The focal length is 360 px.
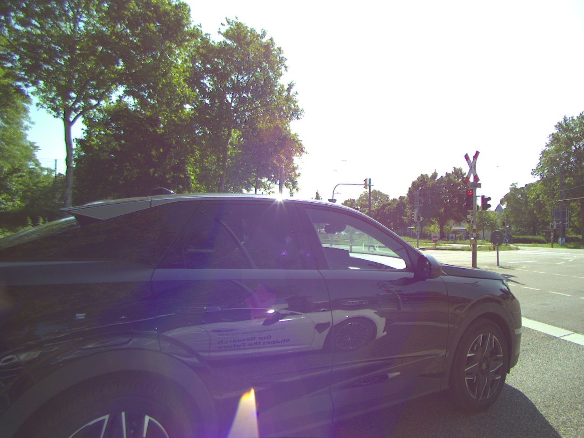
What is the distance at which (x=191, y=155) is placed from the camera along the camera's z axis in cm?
2618

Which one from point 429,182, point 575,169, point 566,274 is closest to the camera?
point 566,274

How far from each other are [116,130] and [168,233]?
101 ft

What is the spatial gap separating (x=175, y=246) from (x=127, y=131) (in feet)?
88.6

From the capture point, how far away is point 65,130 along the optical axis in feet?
52.3

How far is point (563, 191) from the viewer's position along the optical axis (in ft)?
161

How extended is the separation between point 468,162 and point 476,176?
2.85 ft

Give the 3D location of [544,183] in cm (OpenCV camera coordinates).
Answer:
(3822, -516, 5478)

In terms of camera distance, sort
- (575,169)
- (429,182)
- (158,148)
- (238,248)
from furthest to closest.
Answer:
(429,182) → (575,169) → (158,148) → (238,248)

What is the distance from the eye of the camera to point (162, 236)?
1.85 m

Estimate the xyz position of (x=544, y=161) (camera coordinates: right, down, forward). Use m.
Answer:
(36.94, -8.08, 52.81)

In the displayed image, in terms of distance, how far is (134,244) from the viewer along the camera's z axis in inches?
68.3

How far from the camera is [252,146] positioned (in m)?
20.4

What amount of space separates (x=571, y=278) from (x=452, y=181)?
56.6 metres

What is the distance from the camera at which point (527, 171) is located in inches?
2248

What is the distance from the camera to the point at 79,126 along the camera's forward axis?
17.4 m

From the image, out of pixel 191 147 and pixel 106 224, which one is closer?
pixel 106 224

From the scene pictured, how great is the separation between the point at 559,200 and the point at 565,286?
50002mm

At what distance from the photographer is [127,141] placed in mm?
24543

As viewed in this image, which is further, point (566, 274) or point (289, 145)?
point (289, 145)

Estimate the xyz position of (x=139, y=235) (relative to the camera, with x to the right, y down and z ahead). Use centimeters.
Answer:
(-78, 8, 184)

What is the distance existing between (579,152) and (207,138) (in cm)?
5625

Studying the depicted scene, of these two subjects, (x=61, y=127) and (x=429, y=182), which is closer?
(x=61, y=127)
